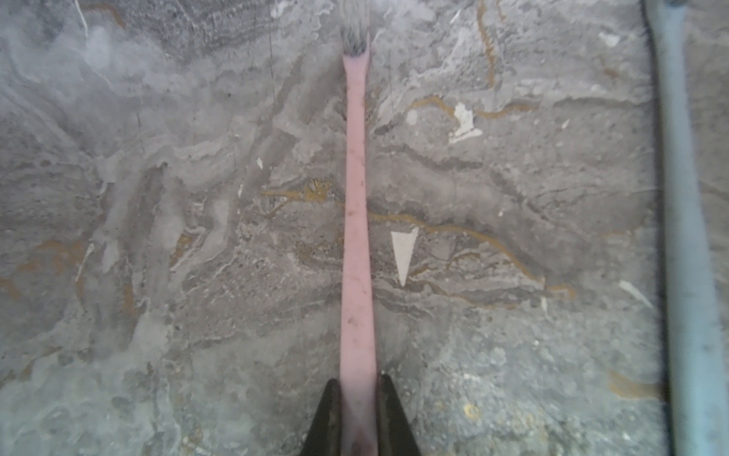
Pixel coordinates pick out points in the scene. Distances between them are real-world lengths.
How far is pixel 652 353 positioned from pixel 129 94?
0.693ft

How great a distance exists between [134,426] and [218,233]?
0.074m

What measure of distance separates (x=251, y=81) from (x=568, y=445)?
16.9cm

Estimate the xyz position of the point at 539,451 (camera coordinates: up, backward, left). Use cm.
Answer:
(-7.5, -9.5, -6.2)

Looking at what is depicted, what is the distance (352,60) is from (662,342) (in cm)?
14.5

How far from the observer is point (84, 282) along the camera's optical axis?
98 millimetres

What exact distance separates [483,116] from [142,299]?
142 mm

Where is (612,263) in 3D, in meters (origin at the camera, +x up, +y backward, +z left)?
(-0.012, -0.098, -0.088)

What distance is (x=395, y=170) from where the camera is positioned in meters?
0.099

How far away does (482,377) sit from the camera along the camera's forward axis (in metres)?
0.096

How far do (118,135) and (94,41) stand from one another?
0.035 metres

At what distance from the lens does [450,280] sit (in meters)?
0.098

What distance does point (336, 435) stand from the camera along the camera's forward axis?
6.8 centimetres

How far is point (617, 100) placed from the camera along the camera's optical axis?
0.100 m

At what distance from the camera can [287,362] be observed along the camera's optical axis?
97 mm

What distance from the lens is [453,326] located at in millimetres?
97

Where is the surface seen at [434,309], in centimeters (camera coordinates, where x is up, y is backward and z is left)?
(-2.8, -9.7, -2.5)

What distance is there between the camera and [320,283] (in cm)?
9.8
